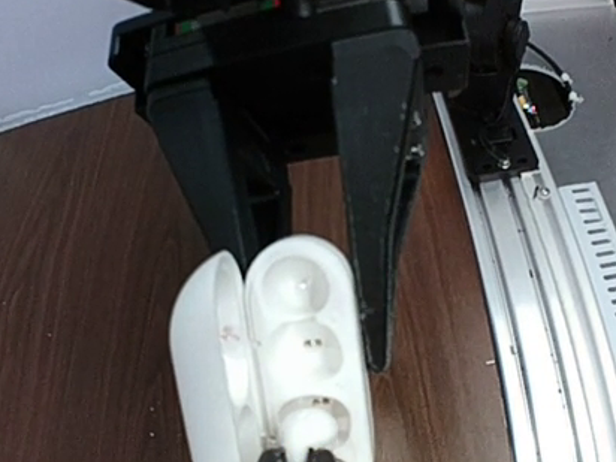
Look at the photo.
Does the point at <109, 329> appear closer to the camera than the point at <178, 126> in this picture? Yes or no?
No.
Estimate the real-world distance between the point at <127, 289> and the point at <598, 453>.
I'd say 16.8 inches.
Which is the closer of the two, the point at <399, 229> or the point at <594, 183>?
The point at <399, 229> is closer to the camera.
At what distance from the camera does the point at <349, 85> appear?
Approximately 4.3 inches.
How much distance separates the camera from the point at <598, 453>?
It's roughly 11.5 inches from the lens.
Tell me how far into the scene the point at <127, 289> sits, measured from the camera.
Estimated at 18.2 inches.
Between the point at <399, 229> and the point at <594, 183>, how far is it?
About 14.8 inches.
